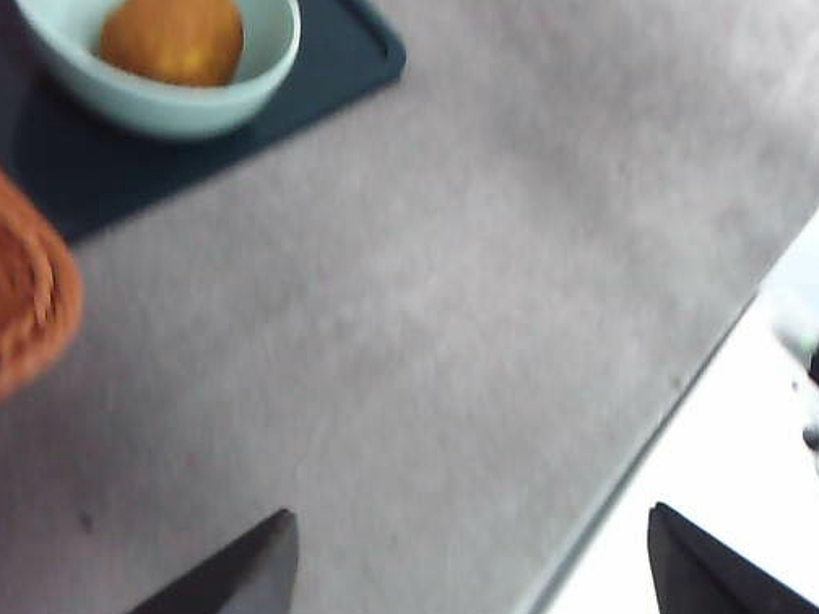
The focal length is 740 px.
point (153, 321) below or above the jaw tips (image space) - Above
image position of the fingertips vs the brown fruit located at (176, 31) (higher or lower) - Lower
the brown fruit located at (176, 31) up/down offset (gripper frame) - Up: 8.8 centimeters
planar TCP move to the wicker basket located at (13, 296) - Left: 15.7 centimeters, up: 0.0 centimeters
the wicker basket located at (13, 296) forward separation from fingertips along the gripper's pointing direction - 13.6 centimeters
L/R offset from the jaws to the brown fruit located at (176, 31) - Left: 13.5 centimeters
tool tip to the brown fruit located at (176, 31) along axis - 25.5 centimeters
